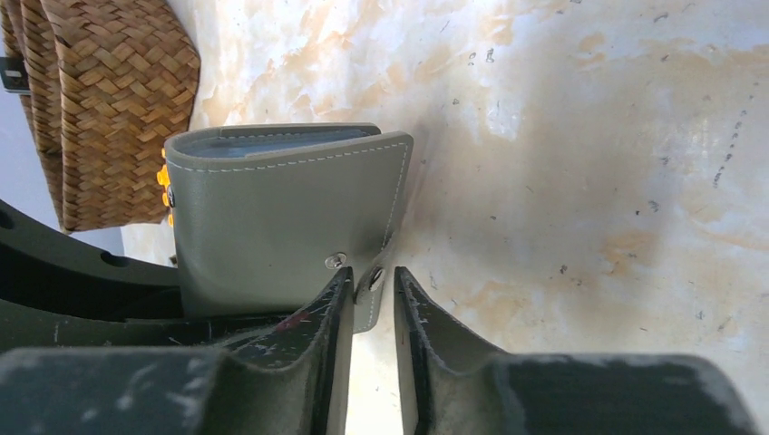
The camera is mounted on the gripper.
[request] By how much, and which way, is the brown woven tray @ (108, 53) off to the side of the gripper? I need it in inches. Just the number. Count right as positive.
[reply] -6.5
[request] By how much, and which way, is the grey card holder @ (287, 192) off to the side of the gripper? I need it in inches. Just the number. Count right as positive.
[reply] -1.0
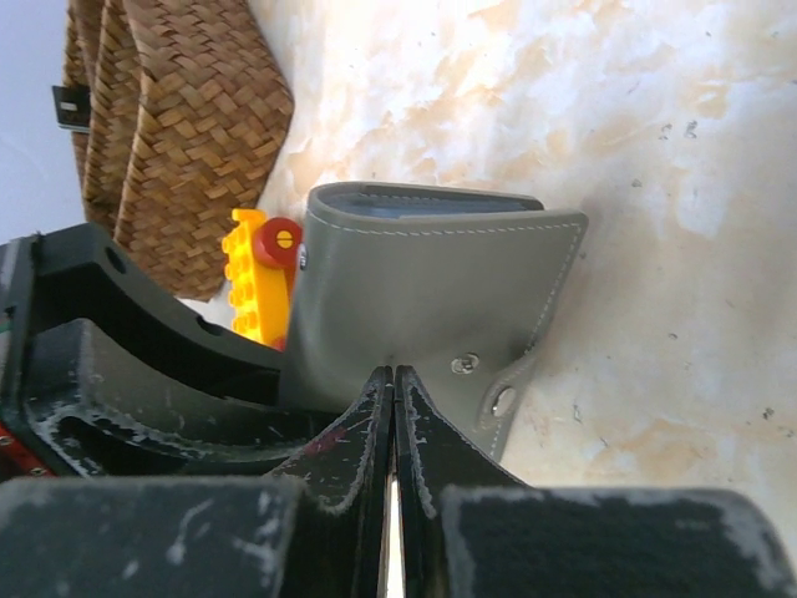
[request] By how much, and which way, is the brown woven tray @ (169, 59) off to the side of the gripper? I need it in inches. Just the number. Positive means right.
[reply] -4.6
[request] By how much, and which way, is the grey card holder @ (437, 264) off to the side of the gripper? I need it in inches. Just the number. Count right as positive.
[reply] +0.4
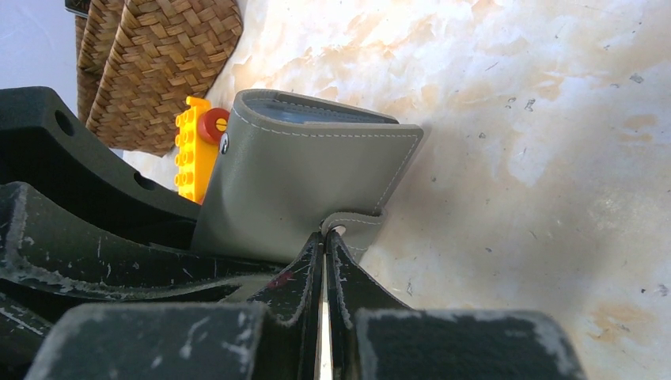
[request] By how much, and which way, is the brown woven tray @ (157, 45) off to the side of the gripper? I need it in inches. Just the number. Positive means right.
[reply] -5.0
